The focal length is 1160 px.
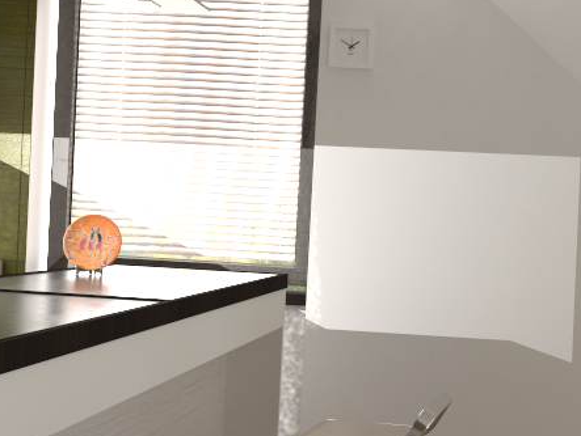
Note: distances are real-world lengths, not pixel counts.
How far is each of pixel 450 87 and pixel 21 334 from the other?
301 centimetres

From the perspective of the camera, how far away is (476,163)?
4.72 metres

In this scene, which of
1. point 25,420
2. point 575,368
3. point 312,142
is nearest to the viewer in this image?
point 25,420

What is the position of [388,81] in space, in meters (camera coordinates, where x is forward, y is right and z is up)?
(4.79, 0.41, 0.56)

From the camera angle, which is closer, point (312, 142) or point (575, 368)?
point (575, 368)

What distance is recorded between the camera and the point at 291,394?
4.97m

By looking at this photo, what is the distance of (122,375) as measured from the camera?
254 centimetres

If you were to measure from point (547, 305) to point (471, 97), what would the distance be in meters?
0.91

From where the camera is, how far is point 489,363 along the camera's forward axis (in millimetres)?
4704

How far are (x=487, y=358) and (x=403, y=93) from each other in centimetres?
114

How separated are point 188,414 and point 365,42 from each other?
1.77 m

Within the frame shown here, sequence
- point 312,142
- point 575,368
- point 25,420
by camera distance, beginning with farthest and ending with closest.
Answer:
point 312,142
point 575,368
point 25,420

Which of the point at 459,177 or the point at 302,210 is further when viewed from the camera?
the point at 302,210

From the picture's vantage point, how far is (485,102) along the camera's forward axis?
186 inches

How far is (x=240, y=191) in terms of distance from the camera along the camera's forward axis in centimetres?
522

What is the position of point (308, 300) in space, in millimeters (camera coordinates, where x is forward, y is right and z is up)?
(4846, 78, -343)

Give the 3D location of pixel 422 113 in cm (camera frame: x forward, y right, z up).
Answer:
(476, 54, 43)

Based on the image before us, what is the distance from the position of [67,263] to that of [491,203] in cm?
192

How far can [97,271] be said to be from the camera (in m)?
3.75

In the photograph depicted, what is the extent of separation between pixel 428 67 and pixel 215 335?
1.89 m

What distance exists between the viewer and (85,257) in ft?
12.3

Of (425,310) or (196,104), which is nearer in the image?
(425,310)

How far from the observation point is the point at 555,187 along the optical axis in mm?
4661
